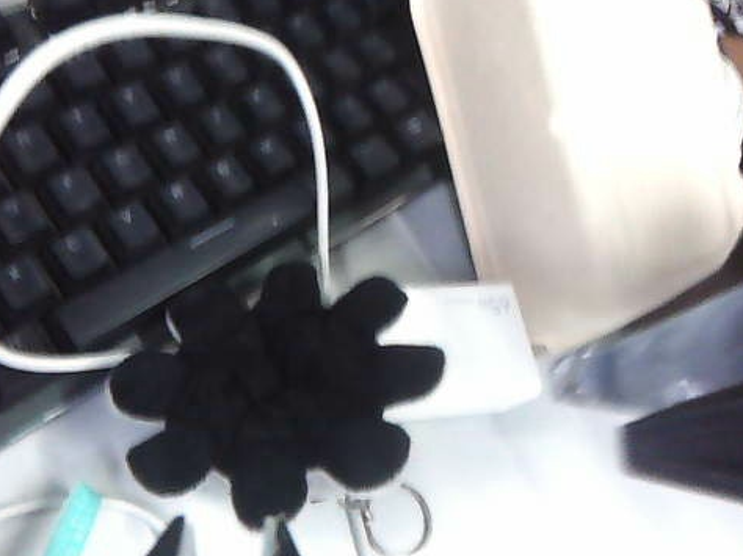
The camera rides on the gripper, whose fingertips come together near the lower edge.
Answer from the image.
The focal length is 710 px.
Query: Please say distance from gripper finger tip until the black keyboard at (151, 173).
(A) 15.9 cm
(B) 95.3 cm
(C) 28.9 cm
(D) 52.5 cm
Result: (A)
